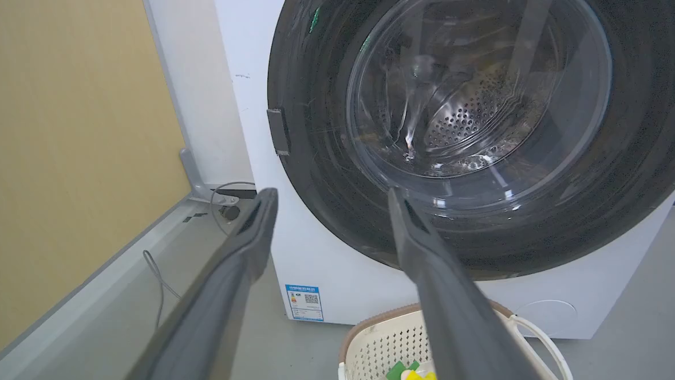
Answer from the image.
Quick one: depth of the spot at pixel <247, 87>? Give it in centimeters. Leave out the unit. 36.7
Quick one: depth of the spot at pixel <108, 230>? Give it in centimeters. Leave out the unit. 76.5
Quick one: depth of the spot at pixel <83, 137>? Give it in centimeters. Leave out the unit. 66.5
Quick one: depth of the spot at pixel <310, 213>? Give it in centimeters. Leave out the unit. 46.1
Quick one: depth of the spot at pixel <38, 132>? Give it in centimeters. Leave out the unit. 56.7
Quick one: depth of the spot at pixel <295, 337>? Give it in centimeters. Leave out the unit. 62.7
